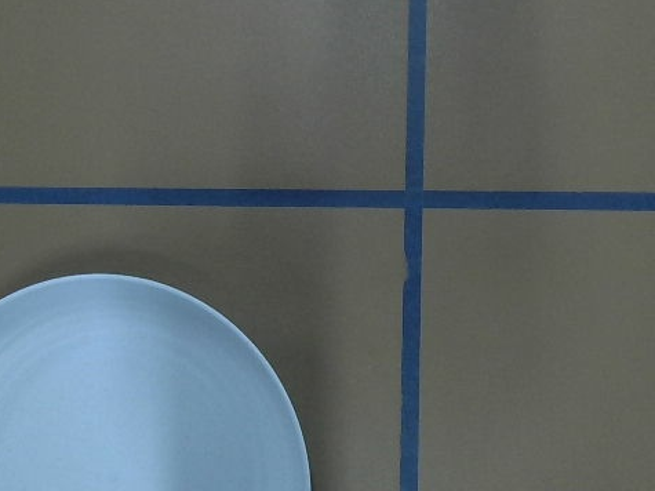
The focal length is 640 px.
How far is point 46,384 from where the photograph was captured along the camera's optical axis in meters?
0.365

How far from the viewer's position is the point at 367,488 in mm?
354

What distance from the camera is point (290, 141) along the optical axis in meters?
0.369

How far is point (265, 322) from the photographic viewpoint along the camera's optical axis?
1.197 feet

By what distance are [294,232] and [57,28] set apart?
190mm

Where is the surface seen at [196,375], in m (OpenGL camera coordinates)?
(-0.074, -0.074, -0.360)

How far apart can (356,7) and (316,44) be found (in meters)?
0.032

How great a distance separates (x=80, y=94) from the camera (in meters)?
0.379

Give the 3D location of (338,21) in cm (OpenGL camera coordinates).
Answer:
(0.6, 13.0, -37.1)

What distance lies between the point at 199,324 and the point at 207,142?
4.17 inches

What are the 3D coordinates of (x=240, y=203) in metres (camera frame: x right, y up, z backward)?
(-0.050, 0.024, -0.369)

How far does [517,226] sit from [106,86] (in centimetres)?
25.3

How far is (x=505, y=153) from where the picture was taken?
359 millimetres

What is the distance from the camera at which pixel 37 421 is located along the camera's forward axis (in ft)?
1.197

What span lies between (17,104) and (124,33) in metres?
0.077

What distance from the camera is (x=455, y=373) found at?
0.354m

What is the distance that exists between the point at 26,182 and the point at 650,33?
1.213 feet

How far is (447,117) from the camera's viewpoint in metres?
0.363
